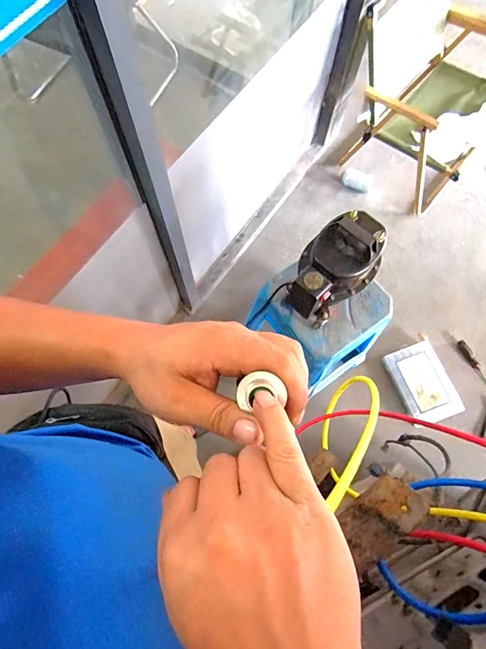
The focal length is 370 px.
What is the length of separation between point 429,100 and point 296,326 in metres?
1.264

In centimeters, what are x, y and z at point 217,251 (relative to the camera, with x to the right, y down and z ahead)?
(-10.1, -26.8, 141.2)

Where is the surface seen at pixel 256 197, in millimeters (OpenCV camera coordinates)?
(51, -501, 1512)

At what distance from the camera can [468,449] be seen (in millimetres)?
1220

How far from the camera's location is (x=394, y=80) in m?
1.494

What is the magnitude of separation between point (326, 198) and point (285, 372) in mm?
1678

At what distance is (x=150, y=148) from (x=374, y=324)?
663 mm

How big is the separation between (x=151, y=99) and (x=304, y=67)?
982 millimetres

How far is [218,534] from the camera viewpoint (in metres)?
0.146

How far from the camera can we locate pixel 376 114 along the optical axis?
4.751 ft

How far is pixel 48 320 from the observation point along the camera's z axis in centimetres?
27.6

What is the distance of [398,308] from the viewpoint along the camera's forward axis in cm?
153.0

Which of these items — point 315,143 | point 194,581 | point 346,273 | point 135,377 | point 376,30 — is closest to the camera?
point 194,581

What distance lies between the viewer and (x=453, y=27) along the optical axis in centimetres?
152.8

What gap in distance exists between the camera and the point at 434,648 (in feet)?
1.505

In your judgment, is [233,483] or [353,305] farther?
[353,305]

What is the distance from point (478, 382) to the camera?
1435mm

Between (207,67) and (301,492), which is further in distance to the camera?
(207,67)

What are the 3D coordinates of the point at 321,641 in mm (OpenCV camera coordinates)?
(30, 123, 138)

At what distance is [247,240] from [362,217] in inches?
31.86

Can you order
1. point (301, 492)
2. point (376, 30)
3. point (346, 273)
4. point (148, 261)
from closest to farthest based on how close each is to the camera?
point (301, 492)
point (346, 273)
point (148, 261)
point (376, 30)

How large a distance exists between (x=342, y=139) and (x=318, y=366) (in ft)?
4.259
